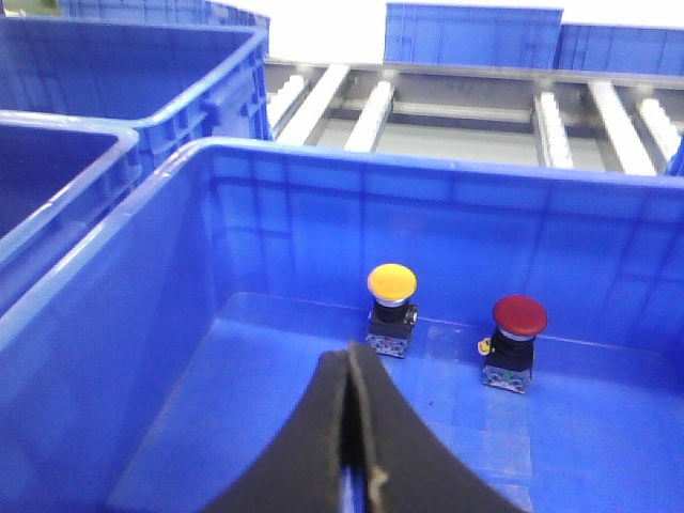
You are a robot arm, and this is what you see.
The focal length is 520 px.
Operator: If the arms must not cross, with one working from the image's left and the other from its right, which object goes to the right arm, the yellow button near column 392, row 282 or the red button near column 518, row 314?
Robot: The red button
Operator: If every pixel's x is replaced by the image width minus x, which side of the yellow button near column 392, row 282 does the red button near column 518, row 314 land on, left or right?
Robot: Left
